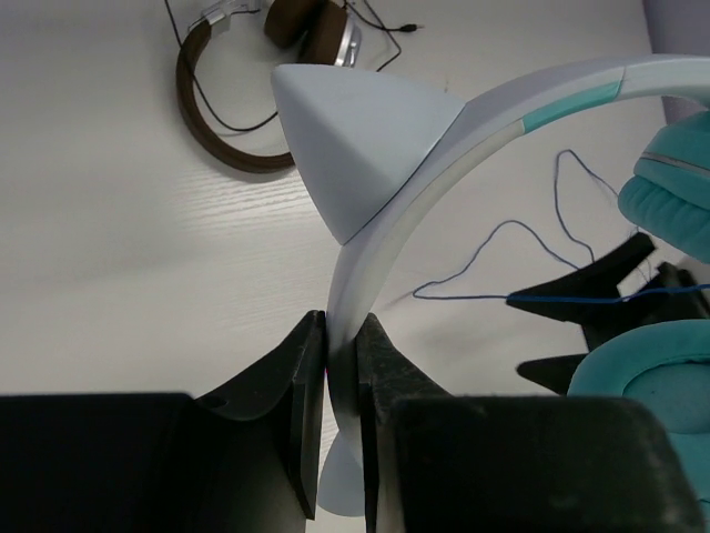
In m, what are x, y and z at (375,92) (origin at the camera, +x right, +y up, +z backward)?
(0.004, 0.044, -0.106)

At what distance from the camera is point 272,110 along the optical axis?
0.439 meters

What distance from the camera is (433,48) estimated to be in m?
0.532

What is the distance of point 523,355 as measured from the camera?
562mm

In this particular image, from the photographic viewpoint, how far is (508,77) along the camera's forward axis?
1.912ft

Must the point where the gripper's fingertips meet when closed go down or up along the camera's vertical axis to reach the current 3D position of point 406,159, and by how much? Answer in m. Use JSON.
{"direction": "up", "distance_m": 0.043}

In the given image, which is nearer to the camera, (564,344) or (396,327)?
(396,327)

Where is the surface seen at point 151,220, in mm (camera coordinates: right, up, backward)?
(-185, 47, -386)

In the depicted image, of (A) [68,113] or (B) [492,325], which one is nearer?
(A) [68,113]

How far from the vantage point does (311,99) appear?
10.5cm

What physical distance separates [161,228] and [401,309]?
10.25 inches

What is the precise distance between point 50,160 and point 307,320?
344 mm

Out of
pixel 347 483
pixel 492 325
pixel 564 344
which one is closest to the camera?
pixel 347 483

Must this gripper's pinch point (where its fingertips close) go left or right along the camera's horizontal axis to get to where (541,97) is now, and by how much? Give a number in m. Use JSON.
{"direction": "right", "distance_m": 0.047}

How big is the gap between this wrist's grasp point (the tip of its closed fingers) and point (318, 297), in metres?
0.303

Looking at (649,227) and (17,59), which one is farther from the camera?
(17,59)

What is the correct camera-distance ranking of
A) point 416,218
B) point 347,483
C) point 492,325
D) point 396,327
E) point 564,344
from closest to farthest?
point 416,218, point 347,483, point 396,327, point 492,325, point 564,344

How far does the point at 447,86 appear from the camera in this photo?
0.538 metres

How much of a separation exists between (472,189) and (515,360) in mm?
225

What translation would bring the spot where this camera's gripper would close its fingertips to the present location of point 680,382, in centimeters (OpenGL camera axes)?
(12.3, -2.3, -0.6)

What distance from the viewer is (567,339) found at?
597mm

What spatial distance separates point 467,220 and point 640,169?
1.375 ft

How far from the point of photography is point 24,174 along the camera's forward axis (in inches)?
13.70

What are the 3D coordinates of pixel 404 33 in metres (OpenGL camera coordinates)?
(0.055, 0.285, -0.515)

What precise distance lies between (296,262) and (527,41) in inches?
18.17

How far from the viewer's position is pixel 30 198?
34.9cm

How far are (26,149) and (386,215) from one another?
1.246ft
